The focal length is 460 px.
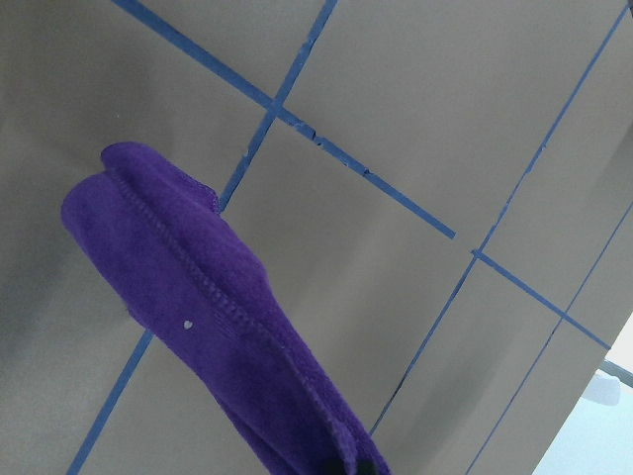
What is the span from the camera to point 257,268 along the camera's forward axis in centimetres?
28.5

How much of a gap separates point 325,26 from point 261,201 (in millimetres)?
157

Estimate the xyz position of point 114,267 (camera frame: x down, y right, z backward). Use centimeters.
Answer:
(1.7, -12.5, -28.3)

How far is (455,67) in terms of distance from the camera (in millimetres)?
485

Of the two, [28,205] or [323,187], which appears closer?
[28,205]

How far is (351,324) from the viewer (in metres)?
0.546

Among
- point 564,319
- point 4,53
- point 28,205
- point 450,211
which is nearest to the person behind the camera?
point 4,53

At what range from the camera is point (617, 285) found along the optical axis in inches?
39.85

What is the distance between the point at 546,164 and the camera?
66.0 centimetres

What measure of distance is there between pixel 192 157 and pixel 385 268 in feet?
0.902

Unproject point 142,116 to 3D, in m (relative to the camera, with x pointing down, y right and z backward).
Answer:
(-0.088, -0.124, -0.328)

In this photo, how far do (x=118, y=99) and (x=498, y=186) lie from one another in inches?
19.08

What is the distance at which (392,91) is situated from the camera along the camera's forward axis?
449 millimetres

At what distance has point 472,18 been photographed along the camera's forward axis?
471mm

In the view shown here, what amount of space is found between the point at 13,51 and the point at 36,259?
137 millimetres

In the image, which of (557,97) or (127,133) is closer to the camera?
(127,133)

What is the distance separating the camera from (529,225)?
0.697 metres

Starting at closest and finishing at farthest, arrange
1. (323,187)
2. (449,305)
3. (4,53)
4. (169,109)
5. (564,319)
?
(4,53)
(169,109)
(323,187)
(449,305)
(564,319)

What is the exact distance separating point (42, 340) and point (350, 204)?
29.7 centimetres

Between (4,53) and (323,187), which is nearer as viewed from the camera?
(4,53)

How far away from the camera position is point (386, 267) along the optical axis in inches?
21.43

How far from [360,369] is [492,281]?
0.836 feet

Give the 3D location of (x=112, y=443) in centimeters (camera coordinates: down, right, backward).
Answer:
(18.6, -18.5, -41.6)
